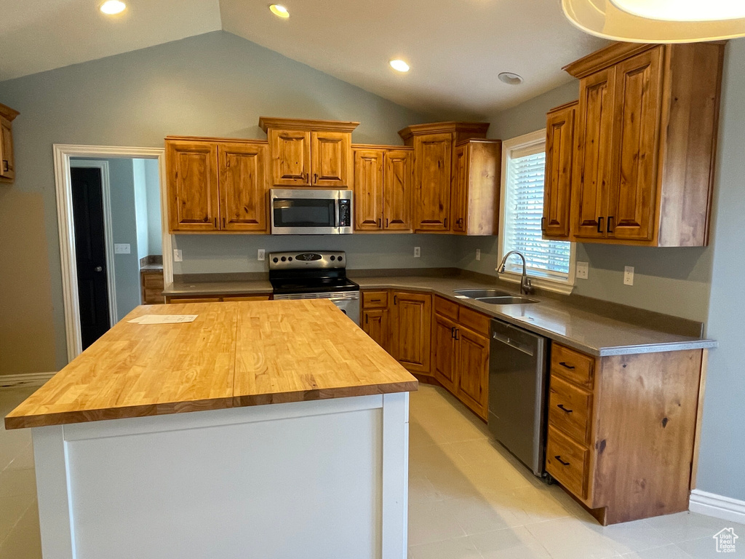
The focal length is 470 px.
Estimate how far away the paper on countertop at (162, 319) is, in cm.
241.0
